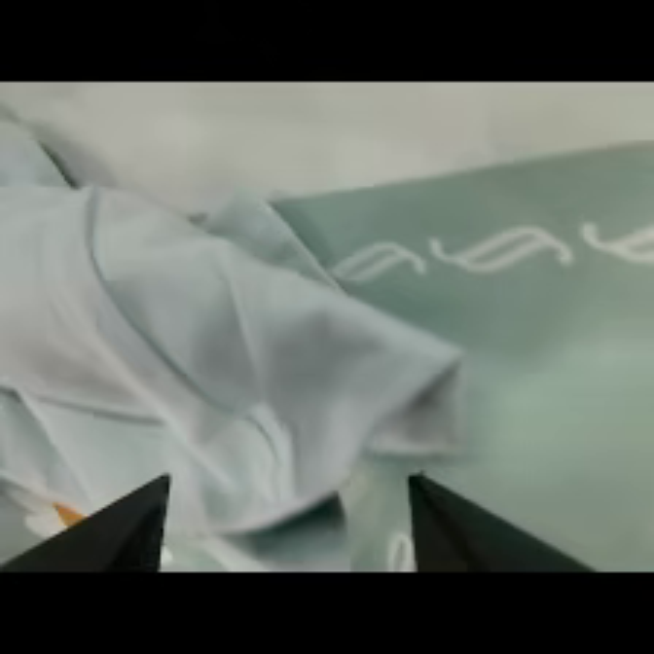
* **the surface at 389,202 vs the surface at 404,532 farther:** the surface at 404,532
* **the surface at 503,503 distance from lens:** 187 millimeters
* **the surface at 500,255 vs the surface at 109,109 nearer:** the surface at 500,255
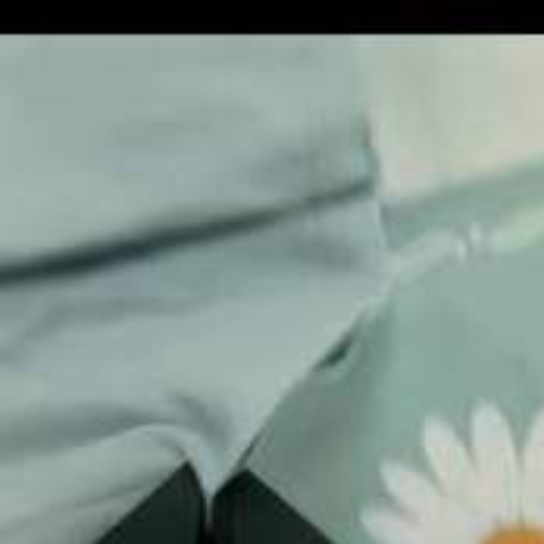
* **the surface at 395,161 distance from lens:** 255 millimeters
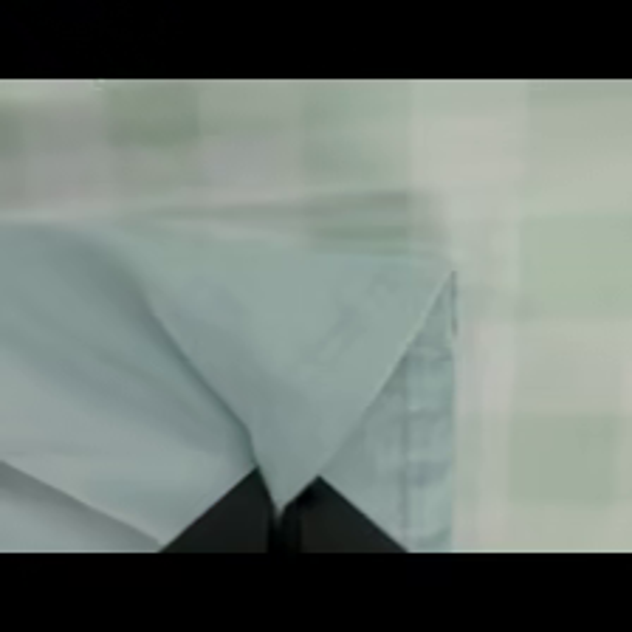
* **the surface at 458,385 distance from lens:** 255 millimeters
